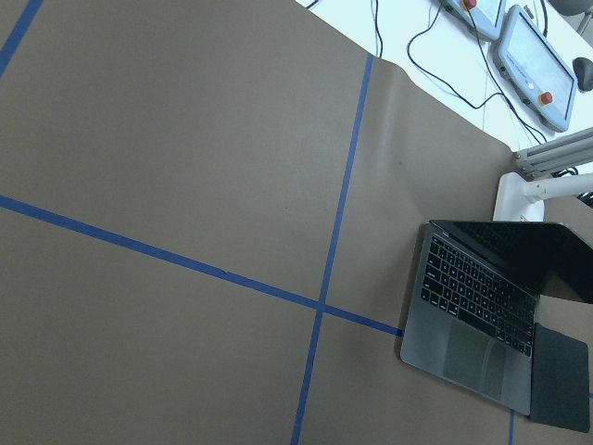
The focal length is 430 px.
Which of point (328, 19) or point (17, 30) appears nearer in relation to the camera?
point (17, 30)

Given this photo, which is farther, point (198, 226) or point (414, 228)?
point (414, 228)

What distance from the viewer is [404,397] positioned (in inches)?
22.77

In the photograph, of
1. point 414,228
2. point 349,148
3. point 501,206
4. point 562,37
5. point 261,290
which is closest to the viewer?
point 261,290

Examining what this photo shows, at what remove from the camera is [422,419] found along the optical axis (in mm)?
589

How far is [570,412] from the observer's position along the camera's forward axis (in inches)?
30.44

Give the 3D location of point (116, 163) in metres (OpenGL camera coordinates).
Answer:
(-0.184, 0.062, -0.438)

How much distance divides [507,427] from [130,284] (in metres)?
0.616

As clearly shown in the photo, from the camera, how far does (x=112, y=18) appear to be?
1.517 feet

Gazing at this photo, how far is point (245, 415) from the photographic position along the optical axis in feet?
1.515

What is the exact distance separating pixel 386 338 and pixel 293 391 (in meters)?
0.157

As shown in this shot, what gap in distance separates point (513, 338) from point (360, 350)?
0.322 metres

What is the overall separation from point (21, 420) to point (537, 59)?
4.203 ft

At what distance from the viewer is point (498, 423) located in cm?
66.7

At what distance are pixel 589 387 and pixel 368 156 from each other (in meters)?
0.653

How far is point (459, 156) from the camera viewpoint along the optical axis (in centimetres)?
73.0

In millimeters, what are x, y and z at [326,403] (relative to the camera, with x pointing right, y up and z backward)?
(36, -215, -516)

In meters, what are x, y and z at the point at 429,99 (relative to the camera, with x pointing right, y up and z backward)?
(0.221, 0.207, -0.715)

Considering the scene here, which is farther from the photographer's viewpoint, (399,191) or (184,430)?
(399,191)

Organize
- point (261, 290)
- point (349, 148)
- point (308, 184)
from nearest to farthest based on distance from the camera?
point (261, 290) → point (308, 184) → point (349, 148)

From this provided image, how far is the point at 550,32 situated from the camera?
4.020ft

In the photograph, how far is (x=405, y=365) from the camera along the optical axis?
1.932ft

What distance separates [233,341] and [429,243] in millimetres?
336
